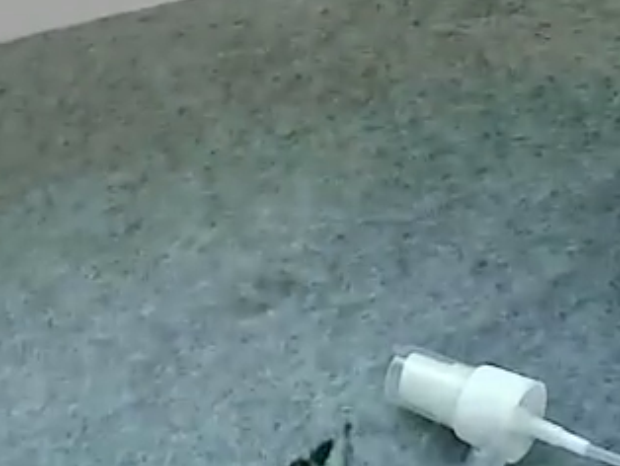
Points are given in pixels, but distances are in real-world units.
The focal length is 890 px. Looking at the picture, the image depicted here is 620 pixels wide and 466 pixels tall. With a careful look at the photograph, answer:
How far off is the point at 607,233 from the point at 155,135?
19.6cm

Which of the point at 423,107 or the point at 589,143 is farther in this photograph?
the point at 423,107

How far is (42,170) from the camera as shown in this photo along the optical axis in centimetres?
39.3

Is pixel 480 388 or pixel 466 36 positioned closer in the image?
pixel 480 388

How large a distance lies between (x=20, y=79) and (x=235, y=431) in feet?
0.82

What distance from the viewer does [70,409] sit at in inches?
11.64

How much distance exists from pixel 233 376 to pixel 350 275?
51 millimetres

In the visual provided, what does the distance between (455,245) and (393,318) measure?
0.111 feet

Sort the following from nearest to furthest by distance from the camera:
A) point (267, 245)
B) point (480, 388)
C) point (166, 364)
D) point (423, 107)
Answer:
point (480, 388)
point (166, 364)
point (267, 245)
point (423, 107)

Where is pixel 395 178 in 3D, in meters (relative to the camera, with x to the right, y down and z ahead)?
(0.031, -0.020, 0.324)

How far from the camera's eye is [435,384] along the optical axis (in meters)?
0.24

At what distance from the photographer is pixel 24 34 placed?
0.48 metres

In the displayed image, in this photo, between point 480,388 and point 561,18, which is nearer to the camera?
point 480,388

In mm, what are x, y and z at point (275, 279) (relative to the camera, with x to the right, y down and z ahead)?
(-12, 16, 308)

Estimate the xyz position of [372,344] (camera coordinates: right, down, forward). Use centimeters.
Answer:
(1.9, 3.5, 27.5)

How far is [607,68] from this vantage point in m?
0.33

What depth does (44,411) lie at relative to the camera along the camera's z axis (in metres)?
0.30

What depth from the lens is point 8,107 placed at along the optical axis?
1.425 ft

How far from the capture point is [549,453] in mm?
232

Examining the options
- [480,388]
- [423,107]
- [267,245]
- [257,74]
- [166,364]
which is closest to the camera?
[480,388]

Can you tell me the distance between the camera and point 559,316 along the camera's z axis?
261 mm

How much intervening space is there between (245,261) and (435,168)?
0.247 ft

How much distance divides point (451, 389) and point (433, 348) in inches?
1.35
